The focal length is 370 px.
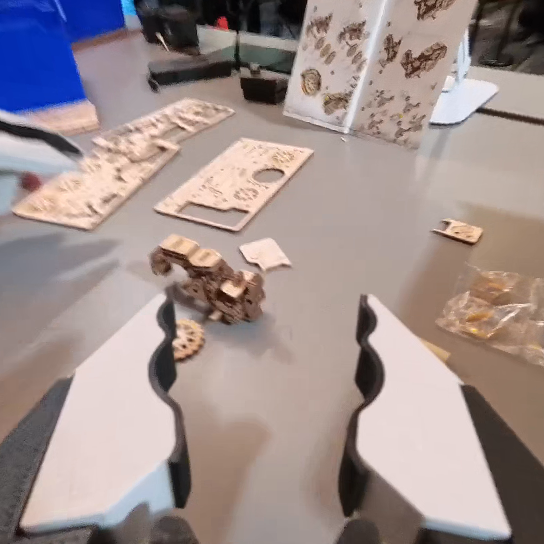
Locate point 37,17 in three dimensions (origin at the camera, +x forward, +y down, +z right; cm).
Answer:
(67.5, -40.4, -38.3)

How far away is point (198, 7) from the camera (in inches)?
32.09

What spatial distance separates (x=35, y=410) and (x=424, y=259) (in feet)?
0.889

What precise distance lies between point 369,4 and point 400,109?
0.103 metres

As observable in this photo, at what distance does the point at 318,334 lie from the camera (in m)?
0.236

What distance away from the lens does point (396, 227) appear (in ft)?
1.051

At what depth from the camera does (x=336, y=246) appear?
30.6cm

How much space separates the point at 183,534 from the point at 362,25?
19.04 inches

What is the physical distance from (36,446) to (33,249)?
0.301 metres

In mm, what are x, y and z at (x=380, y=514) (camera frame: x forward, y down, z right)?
(64, 46, 20)

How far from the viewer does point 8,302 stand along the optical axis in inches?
10.68

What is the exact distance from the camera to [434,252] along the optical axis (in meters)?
0.293

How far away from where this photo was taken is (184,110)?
1.798 ft

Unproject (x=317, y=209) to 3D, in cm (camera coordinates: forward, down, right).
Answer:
(34.8, -5.2, 4.1)

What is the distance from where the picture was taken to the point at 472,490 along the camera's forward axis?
0.200 feet

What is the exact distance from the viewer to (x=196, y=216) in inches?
13.72
